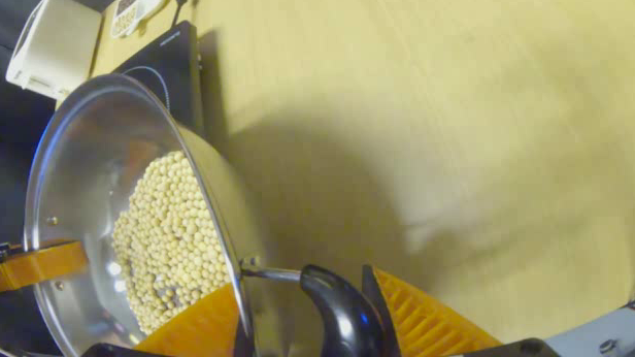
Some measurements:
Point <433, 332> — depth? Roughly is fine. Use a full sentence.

Seen from the camera, point <433, 332> lies at a depth of 10 centimetres.

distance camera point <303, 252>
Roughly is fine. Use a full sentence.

From where the picture was taken, point <303, 252> is about 29 centimetres away.

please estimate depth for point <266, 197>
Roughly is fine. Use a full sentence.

The depth of point <266, 197> is 32 centimetres.

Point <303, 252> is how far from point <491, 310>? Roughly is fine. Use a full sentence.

Measured in 3D, the distance from point <491, 310> to point <303, 252> is 17 centimetres.

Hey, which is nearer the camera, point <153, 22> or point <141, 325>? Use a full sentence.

When point <153, 22> and point <141, 325> are compared by distance to the camera, the closer is point <141, 325>.

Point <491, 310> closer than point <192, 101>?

Yes

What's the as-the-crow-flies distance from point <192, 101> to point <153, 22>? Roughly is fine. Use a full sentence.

From point <192, 101> to point <153, 22> it is 30 centimetres.

